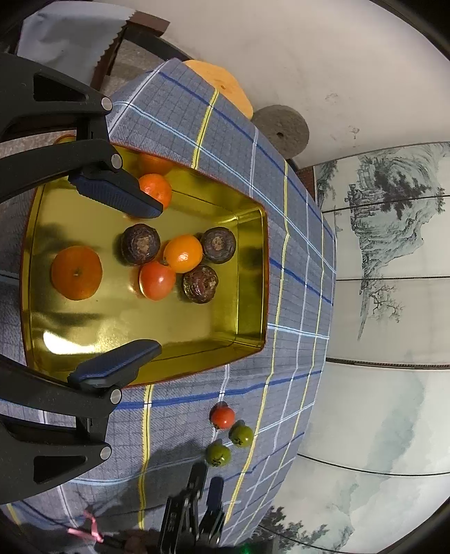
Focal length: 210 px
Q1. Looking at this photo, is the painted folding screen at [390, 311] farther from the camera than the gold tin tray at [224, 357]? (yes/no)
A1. Yes.

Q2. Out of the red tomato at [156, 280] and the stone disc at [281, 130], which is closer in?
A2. red tomato

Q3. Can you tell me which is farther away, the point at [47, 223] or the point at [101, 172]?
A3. point at [47, 223]

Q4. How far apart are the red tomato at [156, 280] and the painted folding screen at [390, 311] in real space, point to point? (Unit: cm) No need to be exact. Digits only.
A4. 105

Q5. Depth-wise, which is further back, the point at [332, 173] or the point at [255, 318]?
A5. point at [332, 173]

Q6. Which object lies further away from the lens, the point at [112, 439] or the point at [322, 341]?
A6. point at [322, 341]

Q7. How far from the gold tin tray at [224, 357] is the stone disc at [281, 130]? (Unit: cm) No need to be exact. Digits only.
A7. 156

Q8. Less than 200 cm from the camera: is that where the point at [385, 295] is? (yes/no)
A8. Yes.

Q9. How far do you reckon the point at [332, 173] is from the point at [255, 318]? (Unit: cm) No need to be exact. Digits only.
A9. 158

